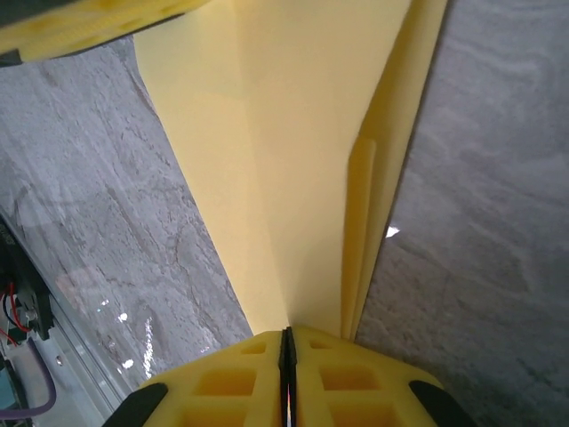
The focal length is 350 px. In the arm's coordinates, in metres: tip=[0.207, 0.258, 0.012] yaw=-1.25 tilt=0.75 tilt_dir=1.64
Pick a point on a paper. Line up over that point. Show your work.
Paper: at (261, 86)
Where the gripper would land: (296, 340)
Offset right in the picture ≈ -0.006 m
Offset up in the picture ≈ 0.065 m
Picture right, in the arm's axes = (cos(yaw), sin(yaw)) = (cos(-1.25), sin(-1.25)) = (0.315, -0.949)
Picture up, in the arm's axes = (-sin(yaw), cos(yaw)) = (0.949, 0.315)
Move = offset right × picture right + offset up × picture up = -0.006 × (0.315, -0.949) + 0.065 × (0.949, 0.315) = (0.060, 0.026) m
Target = tip + move = (0.207, 0.258) + (0.060, 0.026) = (0.267, 0.284) m
Length of the move = √(0.060² + 0.026²) = 0.065 m
Lined up before moving (within 0.02 m)? 0.065 ≥ 0.02, so no
